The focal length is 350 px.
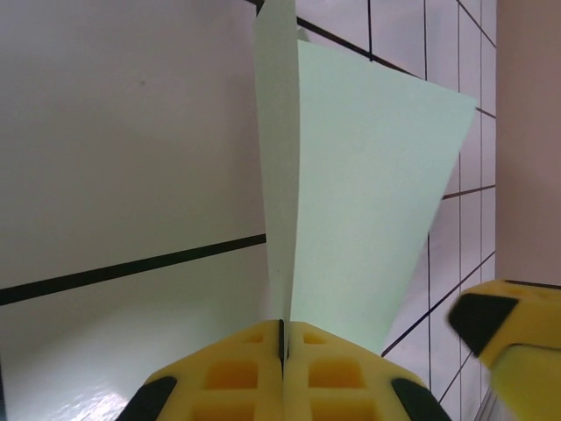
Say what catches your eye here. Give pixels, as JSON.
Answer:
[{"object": "plane", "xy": [351, 193]}]

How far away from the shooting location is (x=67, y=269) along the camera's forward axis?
94 millimetres

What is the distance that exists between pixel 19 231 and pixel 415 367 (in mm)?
300

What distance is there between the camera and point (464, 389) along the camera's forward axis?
411 mm

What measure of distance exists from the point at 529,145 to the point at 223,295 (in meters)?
0.594

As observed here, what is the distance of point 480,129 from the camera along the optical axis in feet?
1.453

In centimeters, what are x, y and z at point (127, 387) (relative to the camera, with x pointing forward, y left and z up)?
(10.7, 4.7, -5.5)

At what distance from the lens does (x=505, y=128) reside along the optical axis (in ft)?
1.816

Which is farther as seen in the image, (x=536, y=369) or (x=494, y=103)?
(x=494, y=103)

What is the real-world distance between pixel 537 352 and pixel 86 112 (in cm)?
14.4

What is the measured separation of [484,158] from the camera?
1.508ft

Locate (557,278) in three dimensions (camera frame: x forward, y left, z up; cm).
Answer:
(53.1, -43.2, -10.2)

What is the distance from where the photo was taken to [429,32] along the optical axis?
29.7cm

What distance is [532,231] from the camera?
54.4 centimetres

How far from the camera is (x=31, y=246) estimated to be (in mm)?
88

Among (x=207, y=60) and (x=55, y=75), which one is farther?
(x=207, y=60)

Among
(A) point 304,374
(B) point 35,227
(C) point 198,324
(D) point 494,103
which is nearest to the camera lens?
(A) point 304,374

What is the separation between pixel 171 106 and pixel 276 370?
0.296ft
